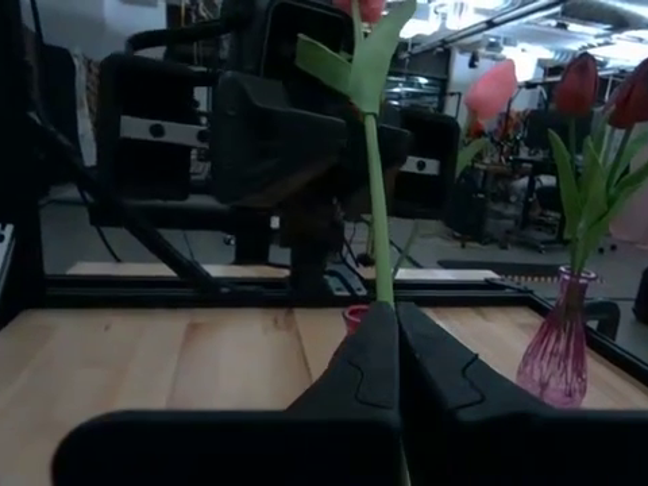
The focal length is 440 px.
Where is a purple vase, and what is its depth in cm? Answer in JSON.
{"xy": [552, 369], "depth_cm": 42.8}
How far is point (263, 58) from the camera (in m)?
0.228
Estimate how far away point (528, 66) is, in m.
5.179
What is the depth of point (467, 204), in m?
4.836
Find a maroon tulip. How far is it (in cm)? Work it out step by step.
Position in the image: (575, 89)
Edges: (561, 78), (596, 90)
Size in pixels = √((596 − 561)² + (90 − 78)²) = 37 px
Real size ≈ 2.9 cm
Distance = focal length × real size ÷ size in pixels = 440 × 2.9 ÷ 37 = 34.5 cm
